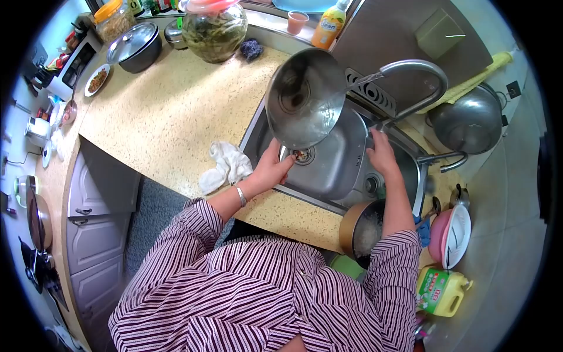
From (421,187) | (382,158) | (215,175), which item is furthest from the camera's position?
(421,187)

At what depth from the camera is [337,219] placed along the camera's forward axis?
51.4cm

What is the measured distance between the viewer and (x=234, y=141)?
48.9 centimetres

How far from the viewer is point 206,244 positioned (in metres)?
0.353

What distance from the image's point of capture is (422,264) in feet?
1.850

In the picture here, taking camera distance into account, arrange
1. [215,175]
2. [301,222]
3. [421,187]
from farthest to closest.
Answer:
1. [421,187]
2. [301,222]
3. [215,175]

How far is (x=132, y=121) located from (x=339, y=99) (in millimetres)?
653

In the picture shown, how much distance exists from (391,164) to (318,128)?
0.214 metres

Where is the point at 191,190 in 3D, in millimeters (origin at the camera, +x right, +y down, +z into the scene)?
(-233, 36, 457)

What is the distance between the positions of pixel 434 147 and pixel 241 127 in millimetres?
885

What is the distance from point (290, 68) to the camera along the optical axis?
0.354 metres

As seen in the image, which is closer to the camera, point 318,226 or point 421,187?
point 318,226

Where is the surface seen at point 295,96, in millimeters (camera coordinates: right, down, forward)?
(47, -202, 421)

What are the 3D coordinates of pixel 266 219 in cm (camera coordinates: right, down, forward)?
(-2.9, 11.4, 47.9)

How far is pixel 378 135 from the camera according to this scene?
42.9 cm

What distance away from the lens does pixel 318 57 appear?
13.50 inches

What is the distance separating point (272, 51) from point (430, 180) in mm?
857

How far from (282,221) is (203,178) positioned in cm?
24.2

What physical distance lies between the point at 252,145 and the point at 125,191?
3.297 feet

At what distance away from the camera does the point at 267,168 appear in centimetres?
38.7

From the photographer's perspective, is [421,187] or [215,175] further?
[421,187]

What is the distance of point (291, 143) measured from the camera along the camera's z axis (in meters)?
0.422
